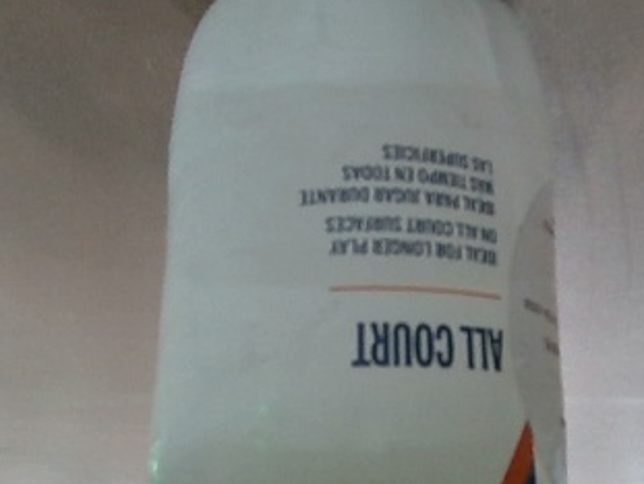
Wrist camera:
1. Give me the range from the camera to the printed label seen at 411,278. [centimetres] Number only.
11.7
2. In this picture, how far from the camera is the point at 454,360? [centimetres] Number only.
11.5
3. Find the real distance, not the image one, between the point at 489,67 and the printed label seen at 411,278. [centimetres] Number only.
4.1
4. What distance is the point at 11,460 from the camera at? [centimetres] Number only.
72.6
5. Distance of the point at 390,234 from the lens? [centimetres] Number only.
11.9
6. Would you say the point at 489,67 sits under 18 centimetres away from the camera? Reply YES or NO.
YES
